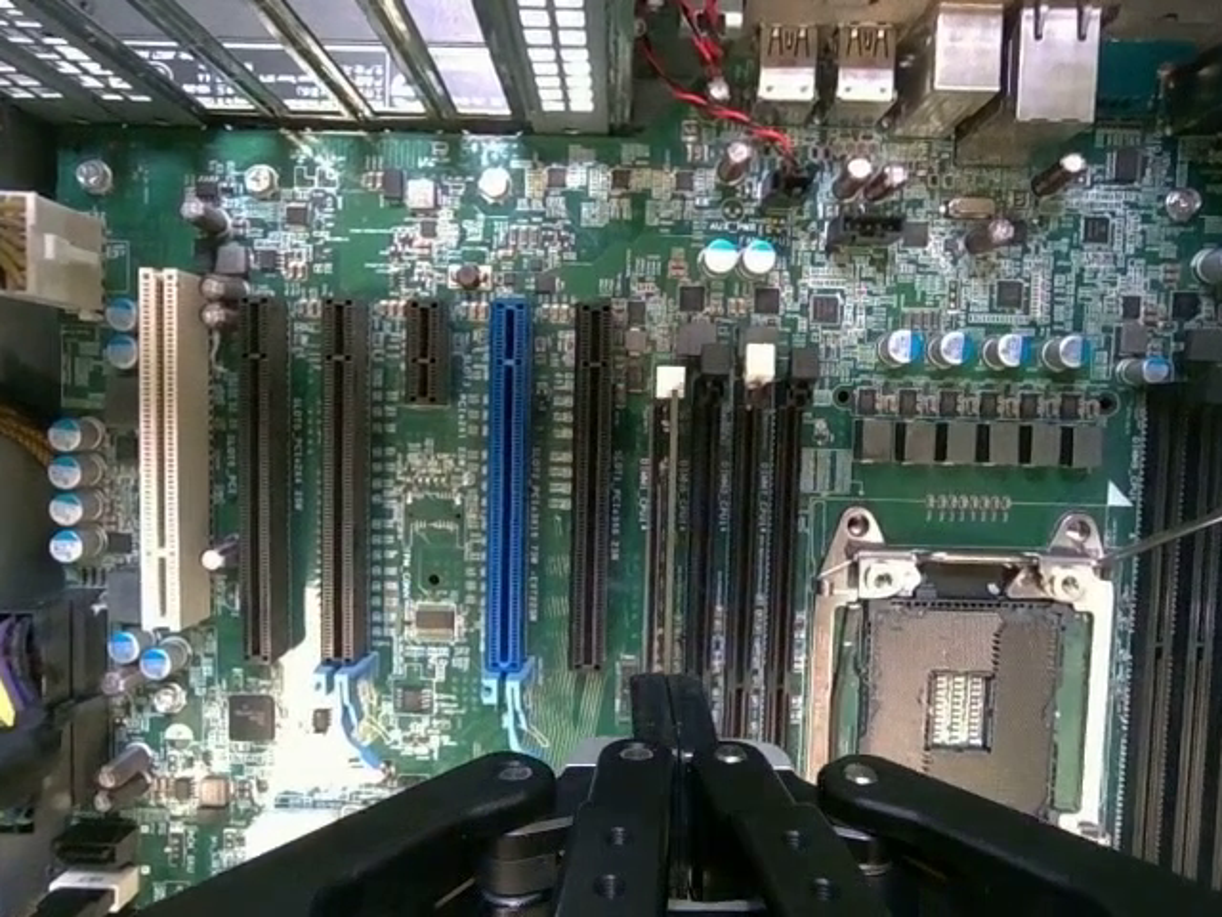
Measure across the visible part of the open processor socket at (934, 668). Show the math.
Real size ≈ 7.6 cm
Endpoints: (813, 663), (1108, 676)
Size in pixels = √((1108 - 813)² + (676 - 663)²) = 295 px
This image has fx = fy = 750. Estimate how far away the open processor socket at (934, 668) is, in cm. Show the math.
Depth = focal length × real size / size in pixels = 750 × 7.6 / 295 = 19.3 cm
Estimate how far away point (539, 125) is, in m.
0.18
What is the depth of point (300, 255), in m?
0.19
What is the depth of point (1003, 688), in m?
0.19
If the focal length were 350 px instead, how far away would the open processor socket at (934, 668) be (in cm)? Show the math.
Depth = focal length × real size / size in pixels = 350 × 7.6 / 295 = 9.0 cm
